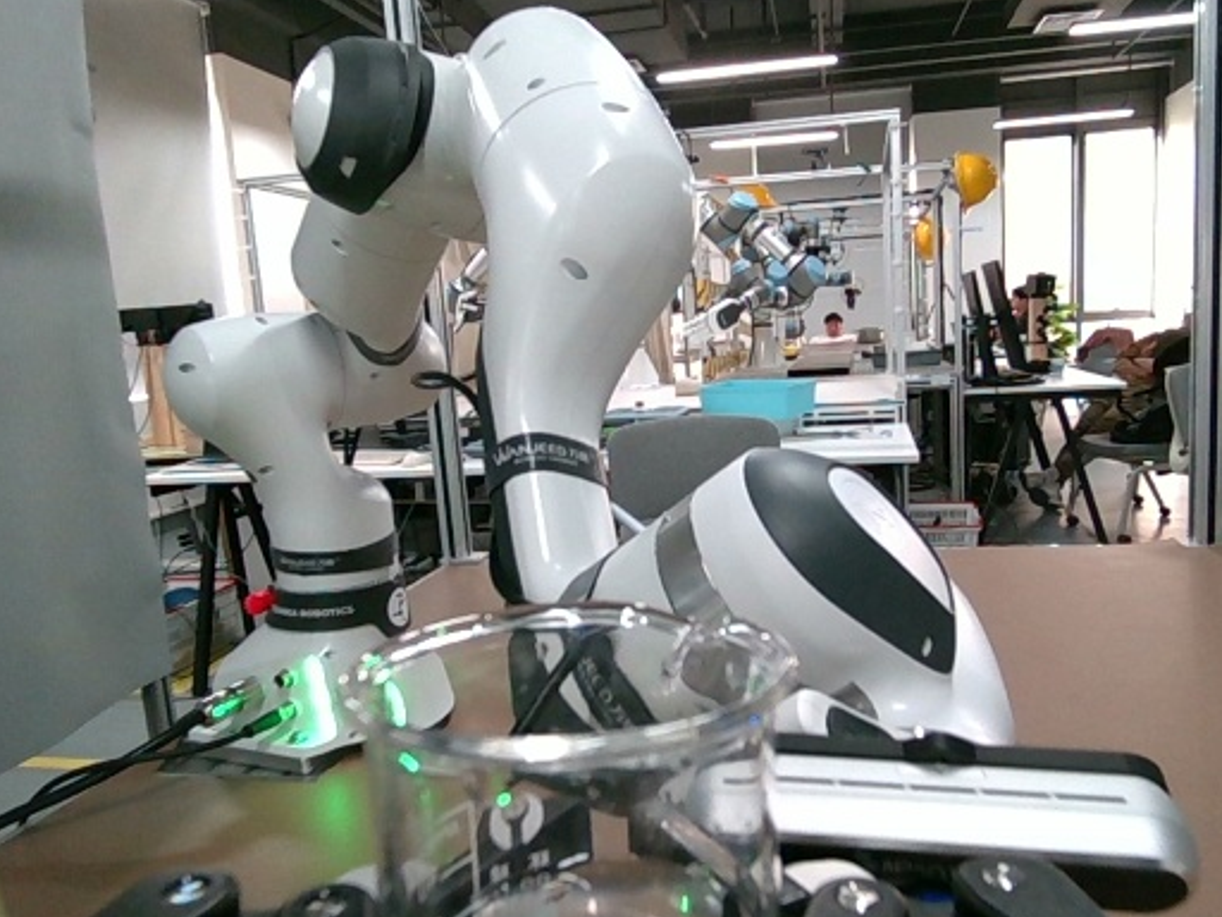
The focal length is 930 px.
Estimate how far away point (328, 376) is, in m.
0.76
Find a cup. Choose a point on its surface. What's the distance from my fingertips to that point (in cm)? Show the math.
Where the fingertips would meet: at (617, 810), depth: about 16.4 cm
Cup: at (581, 865), depth: about 9.5 cm
Forward = object depth - fingertip depth = 9.5 - 16.4 = -6.9 cm
Right of the fingertips: about 0.1 cm
Down from the fingertips: about -1.9 cm
Straight-line distance = sqrt(forward^2 + right^2 + down^2) = sqrt((-6.9)^2 + 0.1^2 + (-1.9)^2) = 7.2 cm
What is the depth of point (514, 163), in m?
0.52
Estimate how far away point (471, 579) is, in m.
1.40
